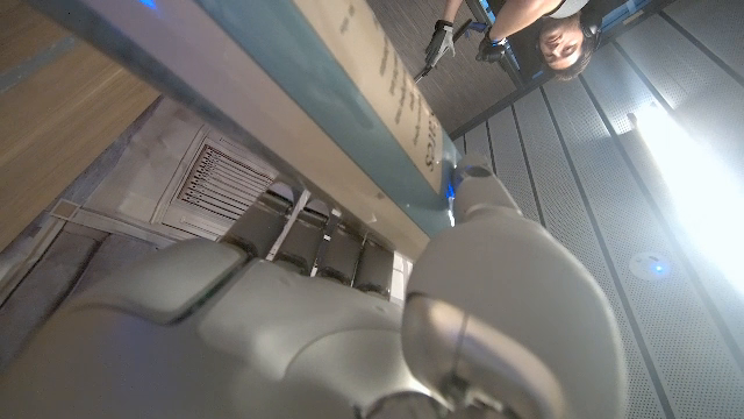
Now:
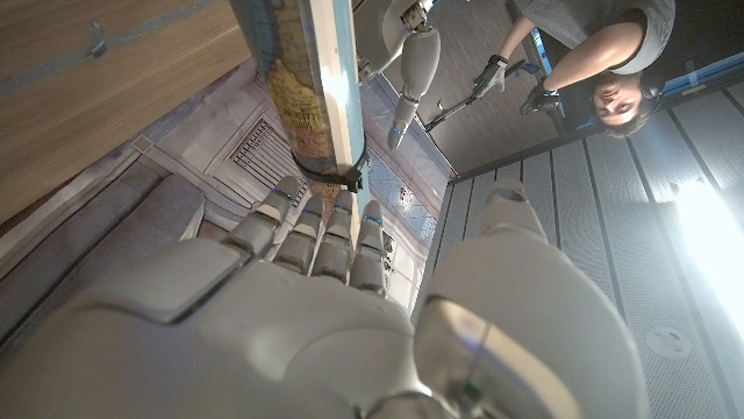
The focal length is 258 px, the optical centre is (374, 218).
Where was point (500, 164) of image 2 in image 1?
[467, 128]
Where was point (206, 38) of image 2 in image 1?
[106, 73]
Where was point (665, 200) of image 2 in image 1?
[625, 131]
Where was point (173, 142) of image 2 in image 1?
[104, 197]
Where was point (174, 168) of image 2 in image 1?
[112, 226]
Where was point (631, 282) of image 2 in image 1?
[608, 217]
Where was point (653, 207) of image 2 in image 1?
[616, 140]
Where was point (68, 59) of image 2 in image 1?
out of view
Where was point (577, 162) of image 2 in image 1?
[538, 111]
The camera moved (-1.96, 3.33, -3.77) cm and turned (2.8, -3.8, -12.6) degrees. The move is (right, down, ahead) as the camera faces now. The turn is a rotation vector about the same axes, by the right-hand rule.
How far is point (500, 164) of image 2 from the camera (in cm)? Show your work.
In image 1: (467, 128)
Lens distortion: small
With the camera's turn undone = (467, 128) rotated by (-2.8, 3.8, 12.6) degrees = (502, 164)
Shift in x = 502 − 500 = 2 px, too small to triangulate
Estimated depth ≈ 209.0 cm
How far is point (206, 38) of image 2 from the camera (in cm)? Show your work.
In image 1: (106, 73)
Lens distortion: small, but non-square pixels can throw off triangulation
Estimated depth ≈ 42.9 cm
